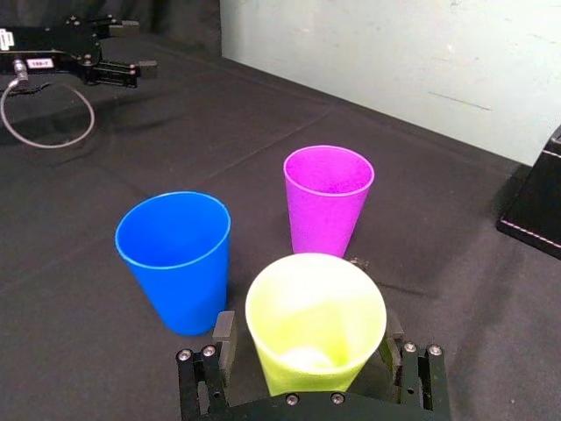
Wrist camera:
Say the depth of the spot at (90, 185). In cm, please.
It's about 35.7 centimeters away.
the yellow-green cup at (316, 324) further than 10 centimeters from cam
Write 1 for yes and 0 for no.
1
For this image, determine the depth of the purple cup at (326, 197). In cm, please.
22.5 centimeters or so.
